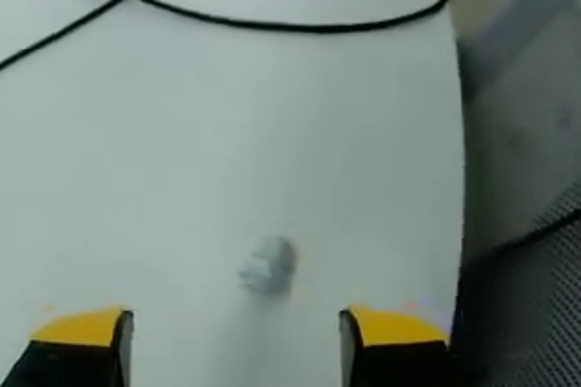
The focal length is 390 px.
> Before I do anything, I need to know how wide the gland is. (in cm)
3.4 centimeters
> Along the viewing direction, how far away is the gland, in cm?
19.5 centimeters
